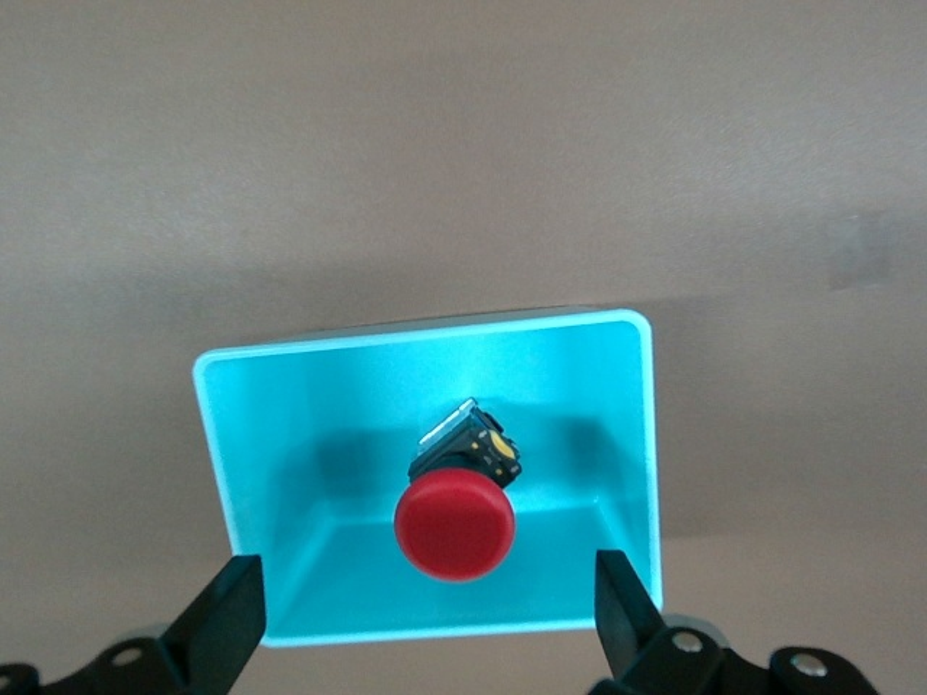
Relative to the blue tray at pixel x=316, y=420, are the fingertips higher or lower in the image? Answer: Lower.
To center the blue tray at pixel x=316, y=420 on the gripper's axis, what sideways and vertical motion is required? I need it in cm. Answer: 5.7 centimetres to the left; 2.5 centimetres up.
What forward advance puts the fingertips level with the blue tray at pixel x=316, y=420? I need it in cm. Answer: 8.8 centimetres.
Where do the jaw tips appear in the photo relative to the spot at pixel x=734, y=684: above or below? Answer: Above.
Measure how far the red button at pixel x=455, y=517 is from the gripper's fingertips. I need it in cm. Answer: 1.6 centimetres.
